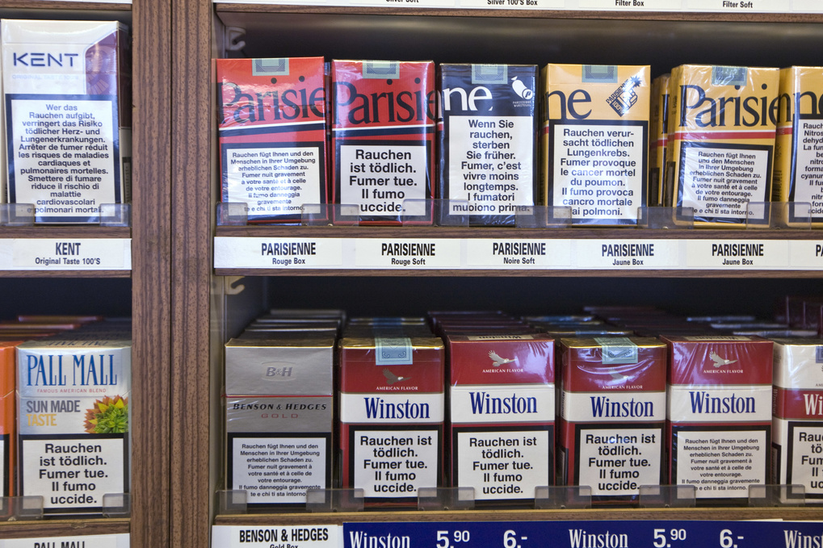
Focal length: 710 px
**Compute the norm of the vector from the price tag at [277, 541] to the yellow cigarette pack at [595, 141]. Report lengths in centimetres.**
Just about 26.4cm.

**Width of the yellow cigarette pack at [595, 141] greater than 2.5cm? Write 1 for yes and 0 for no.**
1

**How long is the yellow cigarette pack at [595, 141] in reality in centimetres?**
8.5cm, roughly.

